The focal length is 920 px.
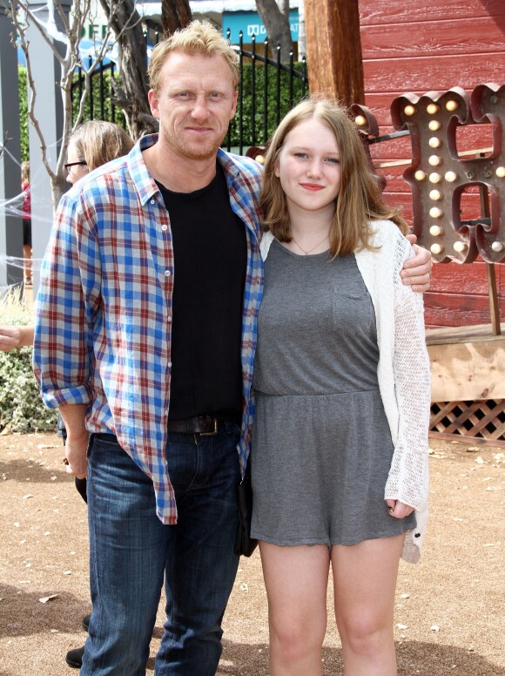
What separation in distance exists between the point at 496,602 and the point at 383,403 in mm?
2145

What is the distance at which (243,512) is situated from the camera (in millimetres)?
2732

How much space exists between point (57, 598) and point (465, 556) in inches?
85.1

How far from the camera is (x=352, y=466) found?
2.62 metres

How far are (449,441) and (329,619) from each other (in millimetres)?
3166

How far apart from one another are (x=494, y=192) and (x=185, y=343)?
396cm

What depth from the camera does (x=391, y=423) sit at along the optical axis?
104 inches

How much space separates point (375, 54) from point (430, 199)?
250cm

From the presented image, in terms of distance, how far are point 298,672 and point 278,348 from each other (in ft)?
3.11

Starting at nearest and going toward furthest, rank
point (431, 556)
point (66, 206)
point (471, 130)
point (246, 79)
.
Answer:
point (66, 206) → point (431, 556) → point (471, 130) → point (246, 79)

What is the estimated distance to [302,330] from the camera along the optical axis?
8.67 feet

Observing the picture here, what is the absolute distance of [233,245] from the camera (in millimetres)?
2725

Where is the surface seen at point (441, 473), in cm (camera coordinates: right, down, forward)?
(132, 95, 643)

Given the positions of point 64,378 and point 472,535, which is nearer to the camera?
point 64,378

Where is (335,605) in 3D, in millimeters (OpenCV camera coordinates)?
(245, 786, 2695)

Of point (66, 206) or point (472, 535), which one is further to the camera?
point (472, 535)

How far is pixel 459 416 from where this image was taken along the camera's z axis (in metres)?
7.20

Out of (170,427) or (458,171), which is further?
(458,171)

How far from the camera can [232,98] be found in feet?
8.95

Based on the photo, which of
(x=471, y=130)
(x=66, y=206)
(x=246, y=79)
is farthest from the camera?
(x=246, y=79)

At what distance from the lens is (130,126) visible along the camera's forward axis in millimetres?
8453

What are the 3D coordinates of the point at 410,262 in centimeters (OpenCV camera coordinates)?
(47, -22, 271)

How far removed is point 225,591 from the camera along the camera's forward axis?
282 cm
